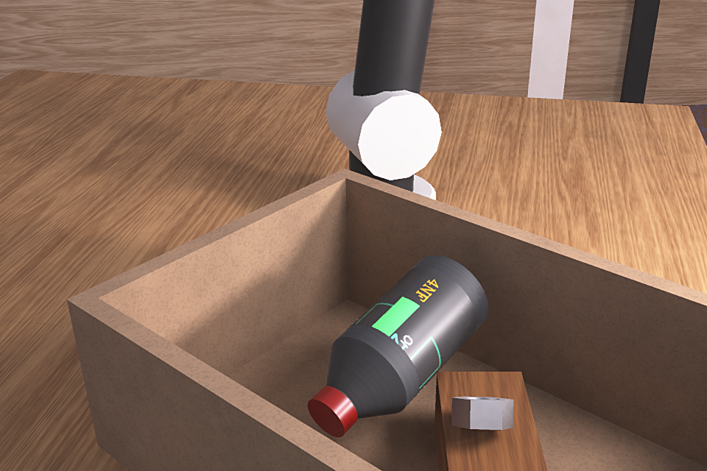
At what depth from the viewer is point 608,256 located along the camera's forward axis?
0.787m

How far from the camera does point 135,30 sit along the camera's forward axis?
2946 millimetres

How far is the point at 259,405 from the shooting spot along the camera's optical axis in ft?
1.377

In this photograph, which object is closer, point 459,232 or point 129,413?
point 129,413

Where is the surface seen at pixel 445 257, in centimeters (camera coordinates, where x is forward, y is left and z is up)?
(57.0, -6.4, -1.6)

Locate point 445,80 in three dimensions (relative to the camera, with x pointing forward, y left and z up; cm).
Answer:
(314.0, -35.1, 59.3)

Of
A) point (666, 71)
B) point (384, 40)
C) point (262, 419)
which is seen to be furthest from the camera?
point (666, 71)

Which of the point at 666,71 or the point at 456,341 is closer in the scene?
the point at 456,341

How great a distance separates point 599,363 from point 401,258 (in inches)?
6.86

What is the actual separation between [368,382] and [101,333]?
0.539 ft

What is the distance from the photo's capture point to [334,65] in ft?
10.084

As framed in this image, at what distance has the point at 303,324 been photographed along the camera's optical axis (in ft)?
2.239

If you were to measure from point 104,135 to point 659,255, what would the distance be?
0.704 m

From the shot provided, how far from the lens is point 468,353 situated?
64.6 centimetres

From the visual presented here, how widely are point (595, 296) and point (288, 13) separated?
8.508ft

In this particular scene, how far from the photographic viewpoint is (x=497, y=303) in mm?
606

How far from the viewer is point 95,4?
2.891 meters

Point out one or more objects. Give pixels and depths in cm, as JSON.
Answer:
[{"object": "bottle", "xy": [399, 344], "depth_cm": 51.6}]
